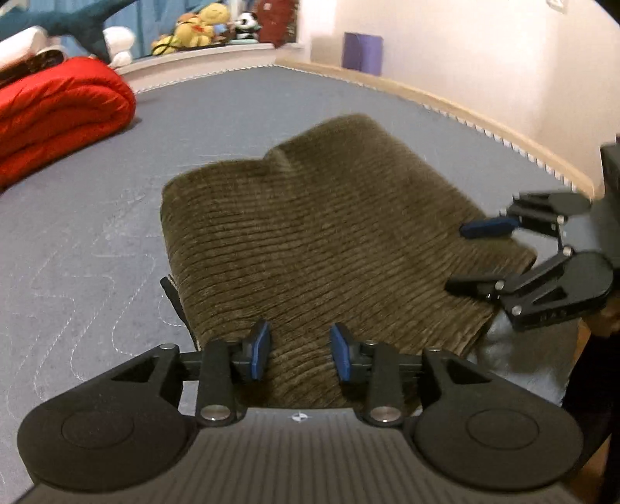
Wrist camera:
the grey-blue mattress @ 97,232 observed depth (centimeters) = 30.1
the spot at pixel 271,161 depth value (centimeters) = 23.7
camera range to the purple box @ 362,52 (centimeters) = 106.8
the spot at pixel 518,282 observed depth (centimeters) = 15.7
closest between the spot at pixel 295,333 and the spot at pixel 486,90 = spot at pixel 295,333
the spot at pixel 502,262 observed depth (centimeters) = 20.4
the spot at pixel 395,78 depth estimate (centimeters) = 115.6
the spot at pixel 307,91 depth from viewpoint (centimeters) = 80.3
